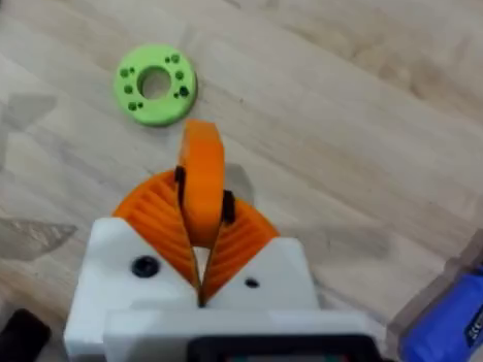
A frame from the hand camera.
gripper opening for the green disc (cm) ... 8.9
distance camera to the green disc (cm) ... 40.1
